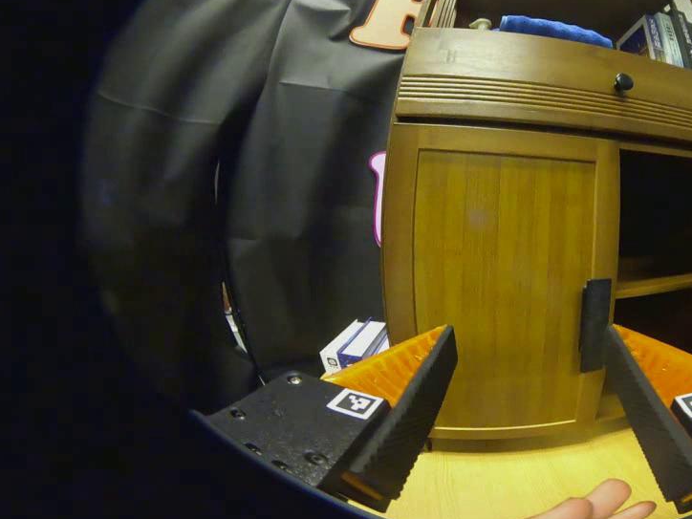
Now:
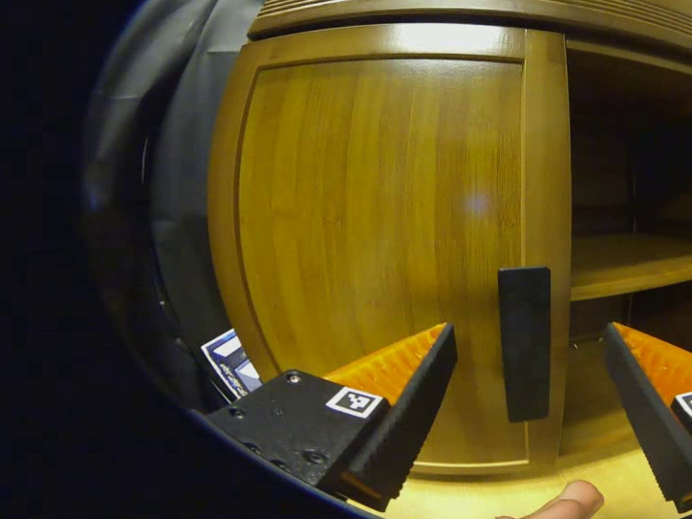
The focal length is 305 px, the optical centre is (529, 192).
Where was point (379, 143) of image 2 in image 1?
[518, 213]
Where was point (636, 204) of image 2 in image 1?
[648, 232]
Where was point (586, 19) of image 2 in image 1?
[633, 129]
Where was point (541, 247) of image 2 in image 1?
[602, 270]
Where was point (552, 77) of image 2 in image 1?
[612, 173]
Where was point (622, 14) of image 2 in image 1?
[654, 120]
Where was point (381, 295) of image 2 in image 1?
[514, 298]
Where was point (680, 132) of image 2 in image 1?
[685, 181]
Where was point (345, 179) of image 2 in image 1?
[497, 233]
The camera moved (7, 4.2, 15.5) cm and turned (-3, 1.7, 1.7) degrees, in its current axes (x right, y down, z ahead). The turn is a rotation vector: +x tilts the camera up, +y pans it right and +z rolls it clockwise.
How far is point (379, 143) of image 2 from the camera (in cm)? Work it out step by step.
Same point in image 1: (518, 213)
Lens distortion: too large to triangulate
Depth by eye ≈ 16.8 cm
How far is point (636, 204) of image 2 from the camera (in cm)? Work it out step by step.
Same point in image 1: (648, 232)
Lens distortion: too large to triangulate
Depth by eye ≈ 58.9 cm
